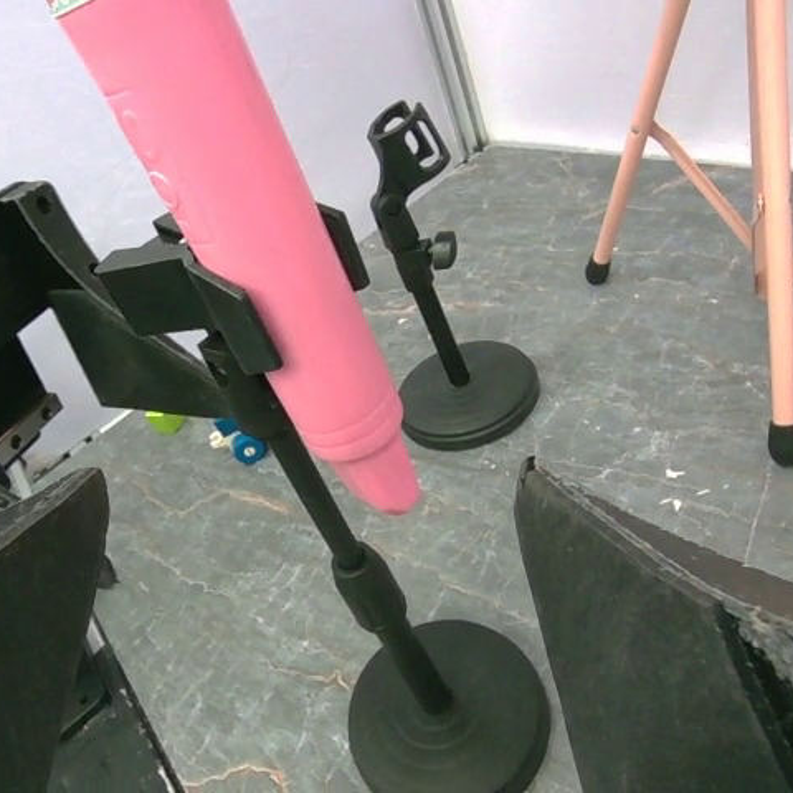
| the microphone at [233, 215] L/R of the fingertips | left |
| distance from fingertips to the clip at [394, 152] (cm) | 35.3 |
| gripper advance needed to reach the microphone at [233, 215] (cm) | 5.7 |
